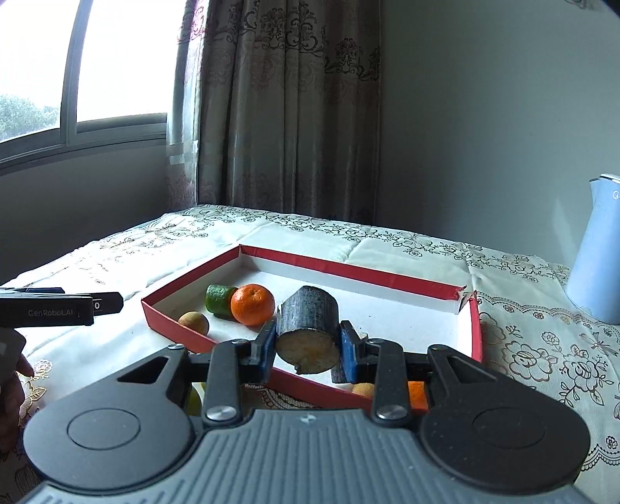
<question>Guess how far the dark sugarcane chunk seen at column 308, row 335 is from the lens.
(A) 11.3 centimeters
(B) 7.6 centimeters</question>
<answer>A</answer>
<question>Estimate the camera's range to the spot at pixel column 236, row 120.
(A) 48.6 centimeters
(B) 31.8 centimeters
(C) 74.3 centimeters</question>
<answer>C</answer>
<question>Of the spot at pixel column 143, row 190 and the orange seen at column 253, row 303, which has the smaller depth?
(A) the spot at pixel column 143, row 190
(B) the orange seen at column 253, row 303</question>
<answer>B</answer>
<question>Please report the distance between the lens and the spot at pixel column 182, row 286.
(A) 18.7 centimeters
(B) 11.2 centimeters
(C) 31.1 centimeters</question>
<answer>C</answer>
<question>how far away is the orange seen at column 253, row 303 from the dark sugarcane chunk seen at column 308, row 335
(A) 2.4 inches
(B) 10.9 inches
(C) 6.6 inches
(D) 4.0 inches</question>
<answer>C</answer>
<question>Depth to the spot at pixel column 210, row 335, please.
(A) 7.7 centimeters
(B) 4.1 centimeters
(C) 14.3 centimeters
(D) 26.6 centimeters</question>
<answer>D</answer>
